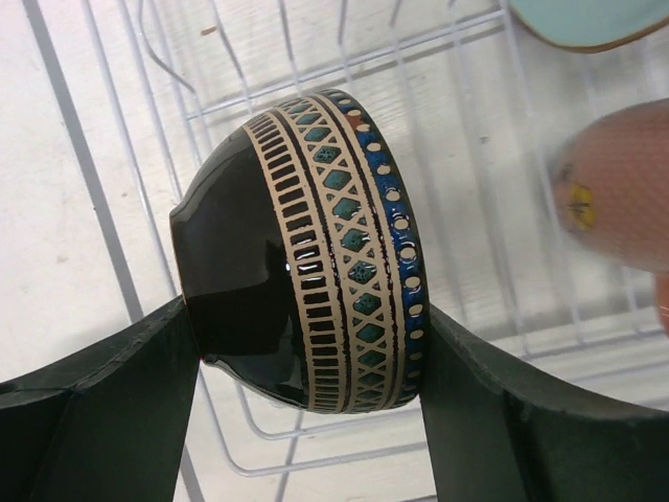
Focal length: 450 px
From the camera, how far is the surface at [284, 133]? Tell me briefly.
Measured from the camera, the surface at [284, 133] is 123 millimetres away.
From the camera, how far is the surface at [130, 340]? Tell me briefly.
Measured from the camera, the surface at [130, 340] is 100 millimetres away.
From the camera, how far is the surface at [292, 134]? Tell me briefly.
Measured from the camera, the surface at [292, 134] is 122 millimetres away.
